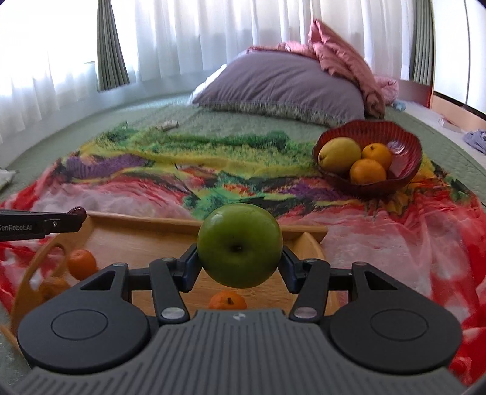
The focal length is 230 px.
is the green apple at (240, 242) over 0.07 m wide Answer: No.
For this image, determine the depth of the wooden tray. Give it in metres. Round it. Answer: ~0.29 m.
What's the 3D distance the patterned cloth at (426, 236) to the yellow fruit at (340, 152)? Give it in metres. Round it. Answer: ~0.21 m.
